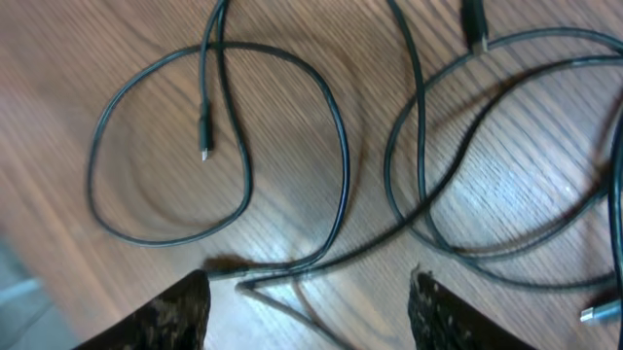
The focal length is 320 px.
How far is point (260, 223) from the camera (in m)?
0.23
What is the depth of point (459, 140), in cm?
19.0
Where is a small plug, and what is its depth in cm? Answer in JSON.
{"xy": [206, 137], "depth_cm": 22.9}
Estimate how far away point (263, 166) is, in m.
0.23
